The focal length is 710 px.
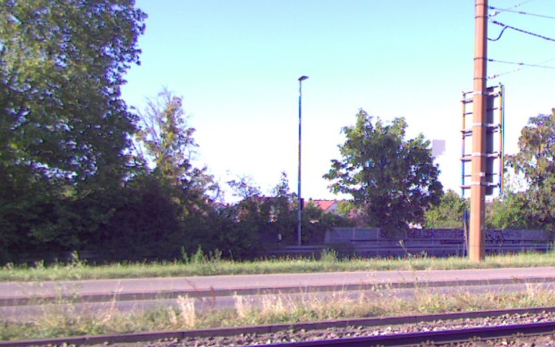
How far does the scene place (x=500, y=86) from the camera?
2203 cm

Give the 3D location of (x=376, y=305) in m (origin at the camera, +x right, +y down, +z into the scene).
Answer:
(1.36, 1.76, 9.71)

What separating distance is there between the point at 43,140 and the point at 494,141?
50.4ft

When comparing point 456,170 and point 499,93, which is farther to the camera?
point 456,170

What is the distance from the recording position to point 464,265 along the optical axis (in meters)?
17.9

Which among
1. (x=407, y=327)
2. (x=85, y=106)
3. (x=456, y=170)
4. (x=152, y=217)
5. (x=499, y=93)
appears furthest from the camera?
(x=152, y=217)

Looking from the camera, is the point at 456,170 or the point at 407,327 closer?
the point at 407,327

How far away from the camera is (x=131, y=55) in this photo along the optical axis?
29542 millimetres

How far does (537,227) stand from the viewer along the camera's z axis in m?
45.2

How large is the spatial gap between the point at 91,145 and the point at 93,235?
144 inches

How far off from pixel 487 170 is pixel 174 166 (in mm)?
26056

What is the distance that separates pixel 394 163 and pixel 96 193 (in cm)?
1441

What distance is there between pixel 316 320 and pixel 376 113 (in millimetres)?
33167

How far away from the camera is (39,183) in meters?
30.0

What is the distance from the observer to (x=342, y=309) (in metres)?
9.42

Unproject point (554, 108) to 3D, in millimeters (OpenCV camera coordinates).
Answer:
(18368, -4290, 45004)

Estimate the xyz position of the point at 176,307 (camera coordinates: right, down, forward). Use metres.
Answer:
(-1.25, 1.67, 9.57)

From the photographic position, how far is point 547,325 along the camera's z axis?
874 centimetres

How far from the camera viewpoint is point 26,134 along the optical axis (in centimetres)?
2595

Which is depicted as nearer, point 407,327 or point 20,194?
point 407,327

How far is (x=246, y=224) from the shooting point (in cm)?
3281

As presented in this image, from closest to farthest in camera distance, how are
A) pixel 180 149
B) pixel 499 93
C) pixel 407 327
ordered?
1. pixel 407 327
2. pixel 499 93
3. pixel 180 149

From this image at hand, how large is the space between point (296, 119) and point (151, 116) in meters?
14.2
